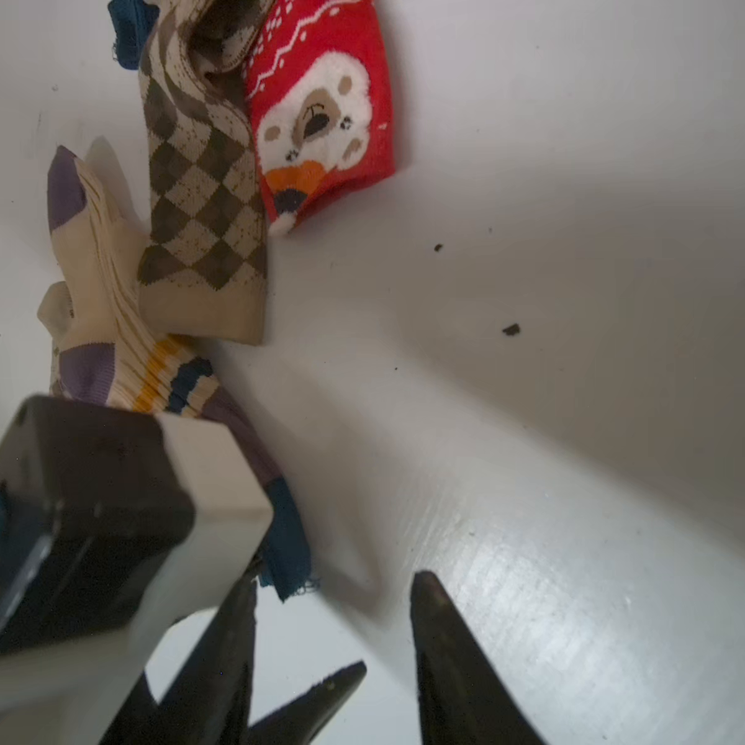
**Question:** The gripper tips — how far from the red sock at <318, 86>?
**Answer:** ~191 millimetres.

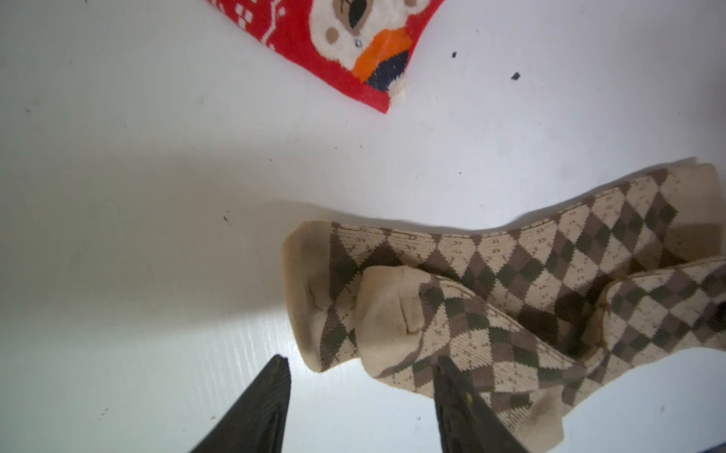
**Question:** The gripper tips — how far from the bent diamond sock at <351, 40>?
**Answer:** ~143 millimetres.

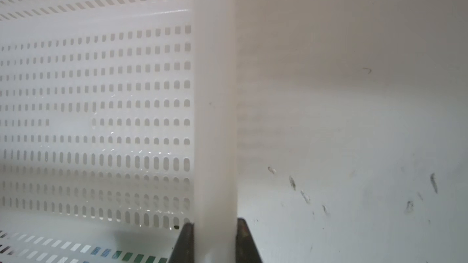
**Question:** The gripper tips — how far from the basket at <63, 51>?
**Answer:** ~225 millimetres.

